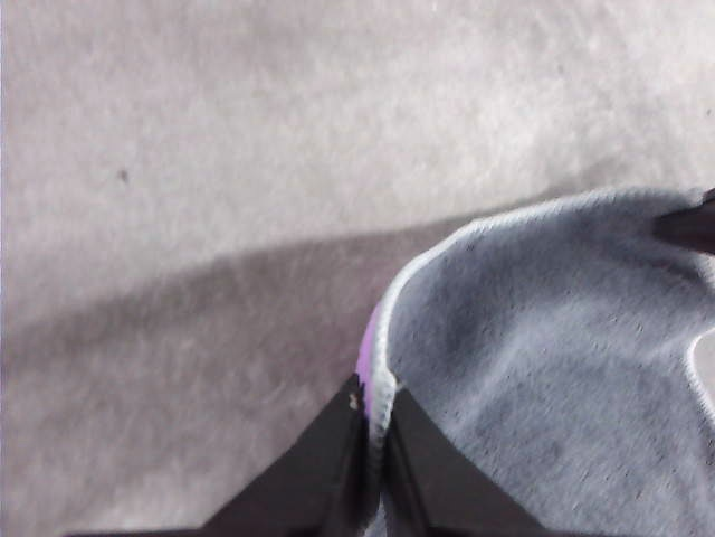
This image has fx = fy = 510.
Q1. Tell me how far into the scene the spot at pixel (156, 429) sits, measured from the camera.
A1. 14.4cm

Q2. Depth to the spot at pixel (522, 105), please.
A2. 24.4cm

Q3. Work out how far the spot at pixel (487, 389) is from the camera's viewpoint.
A3. 19.4cm

Q4. Find which of the spot at pixel (447, 93) and the spot at pixel (63, 512) lies farther from the camera.
A4. the spot at pixel (447, 93)

Q5. the depth at the spot at pixel (150, 225)?
A5. 15.5cm

Q6. Let me know the depth of the spot at pixel (543, 433).
A6. 20.1cm

Q7. need distance the spot at pixel (447, 93) to the spot at pixel (150, 225)
A7. 13.7cm

